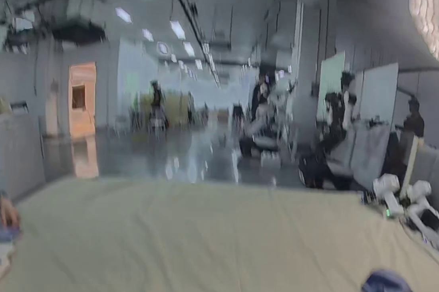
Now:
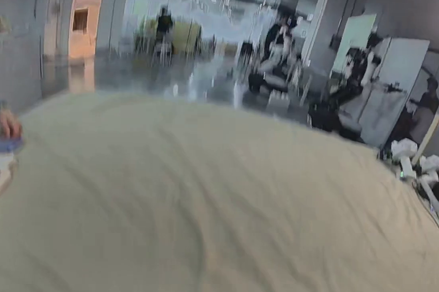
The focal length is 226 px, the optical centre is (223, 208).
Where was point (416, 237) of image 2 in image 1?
[400, 280]
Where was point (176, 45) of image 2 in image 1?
[169, 118]
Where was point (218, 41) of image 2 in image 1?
[210, 109]
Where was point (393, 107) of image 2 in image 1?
[378, 141]
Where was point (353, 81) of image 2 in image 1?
[336, 126]
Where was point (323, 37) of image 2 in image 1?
[303, 87]
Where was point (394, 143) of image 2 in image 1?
[376, 182]
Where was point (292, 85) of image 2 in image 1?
[282, 143]
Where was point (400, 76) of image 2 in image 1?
[379, 107]
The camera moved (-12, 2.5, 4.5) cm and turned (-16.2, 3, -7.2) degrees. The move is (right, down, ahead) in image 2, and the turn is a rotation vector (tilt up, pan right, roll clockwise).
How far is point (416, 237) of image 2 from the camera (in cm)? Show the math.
In image 1: (400, 280)
Lens distortion: too large to triangulate
Depth by eye ≈ 49.8 cm
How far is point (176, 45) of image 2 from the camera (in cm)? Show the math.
In image 1: (169, 118)
Lens distortion: too large to triangulate
Depth by eye ≈ 509.3 cm
